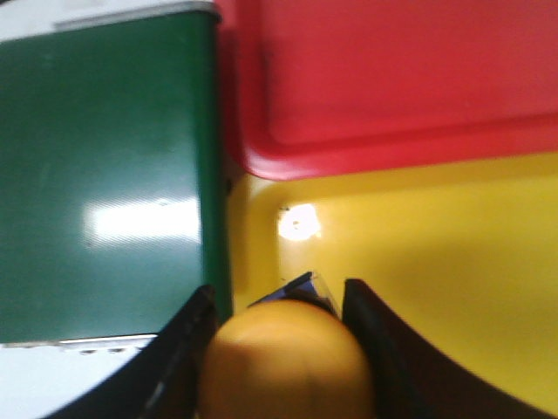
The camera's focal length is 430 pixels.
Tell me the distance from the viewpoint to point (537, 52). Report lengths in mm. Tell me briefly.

Depth: 235 mm.

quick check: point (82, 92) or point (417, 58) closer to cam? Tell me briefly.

Looks like point (82, 92).

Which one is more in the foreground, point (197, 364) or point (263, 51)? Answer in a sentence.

The nearer one is point (197, 364).

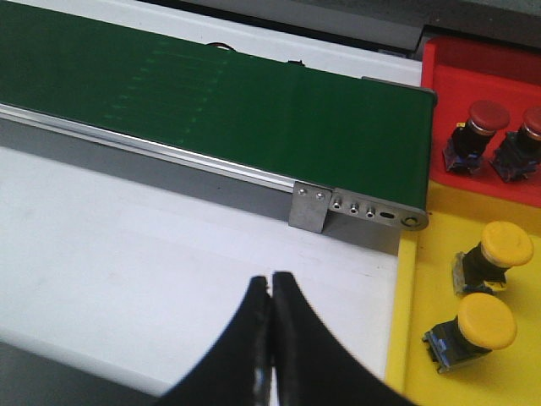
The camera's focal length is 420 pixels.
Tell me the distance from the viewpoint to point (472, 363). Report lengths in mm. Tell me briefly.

Depth: 335 mm.

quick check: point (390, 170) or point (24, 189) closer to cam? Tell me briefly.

Looks like point (390, 170).

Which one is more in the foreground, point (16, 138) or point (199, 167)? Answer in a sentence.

The nearer one is point (199, 167).

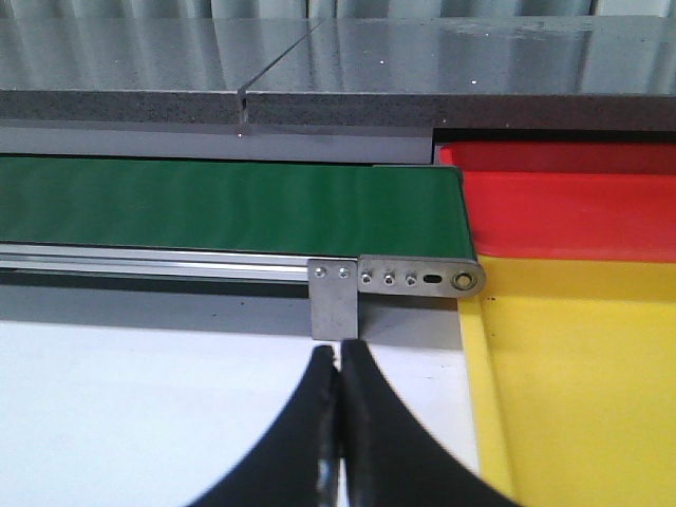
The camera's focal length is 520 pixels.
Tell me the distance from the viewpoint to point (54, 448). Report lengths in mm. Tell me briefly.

Depth: 302 mm.

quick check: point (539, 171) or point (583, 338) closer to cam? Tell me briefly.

Looks like point (583, 338).

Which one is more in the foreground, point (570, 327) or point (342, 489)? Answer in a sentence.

The nearer one is point (342, 489).

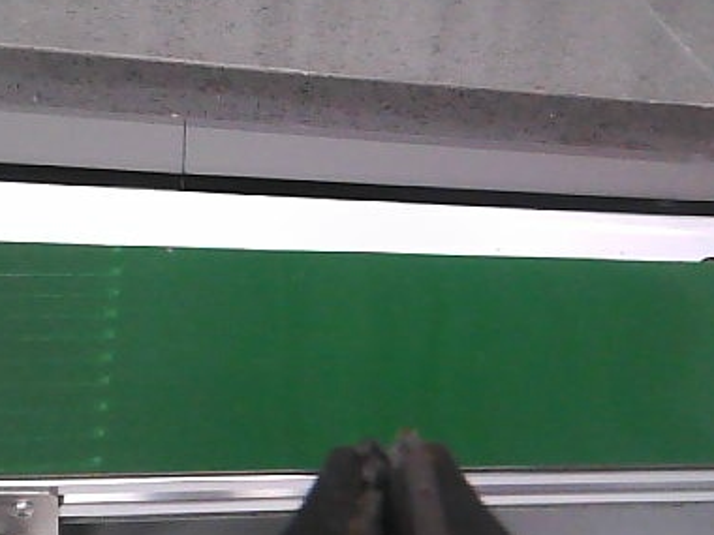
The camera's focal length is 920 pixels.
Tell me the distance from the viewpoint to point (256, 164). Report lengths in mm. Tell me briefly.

Depth: 640 mm.

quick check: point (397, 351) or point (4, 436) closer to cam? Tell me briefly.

Looks like point (4, 436).

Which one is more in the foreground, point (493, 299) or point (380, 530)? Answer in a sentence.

The nearer one is point (380, 530).

